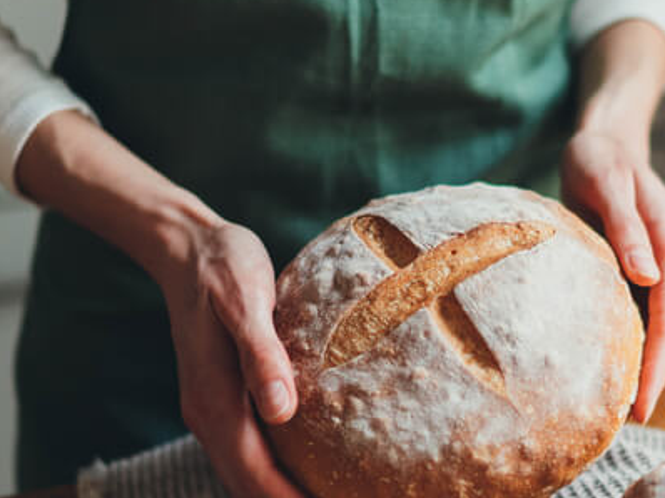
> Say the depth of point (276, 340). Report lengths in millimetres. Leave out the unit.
905
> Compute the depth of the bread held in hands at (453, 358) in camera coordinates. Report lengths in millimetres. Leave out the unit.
890
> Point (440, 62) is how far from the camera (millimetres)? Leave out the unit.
1080
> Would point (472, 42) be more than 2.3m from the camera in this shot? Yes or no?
No.
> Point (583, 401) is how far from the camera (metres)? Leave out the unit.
0.900
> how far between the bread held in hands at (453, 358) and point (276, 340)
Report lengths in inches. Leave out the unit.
3.7
